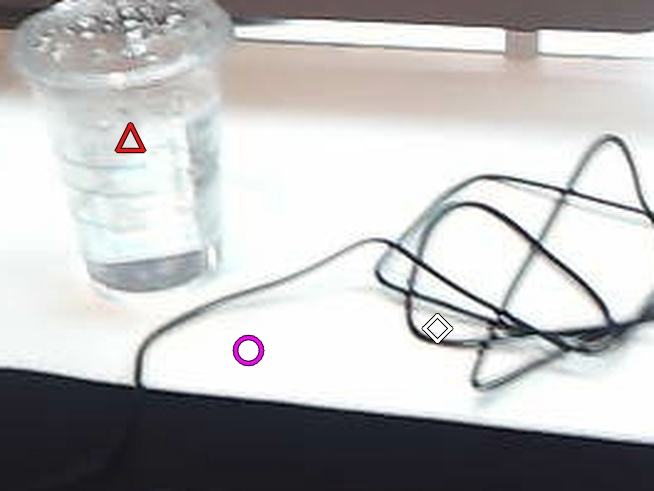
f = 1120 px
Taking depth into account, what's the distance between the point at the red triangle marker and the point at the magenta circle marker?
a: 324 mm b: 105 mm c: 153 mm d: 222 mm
b
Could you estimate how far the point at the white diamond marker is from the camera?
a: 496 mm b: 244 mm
a
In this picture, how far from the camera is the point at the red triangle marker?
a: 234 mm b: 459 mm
b
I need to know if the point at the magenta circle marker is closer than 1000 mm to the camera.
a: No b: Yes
b
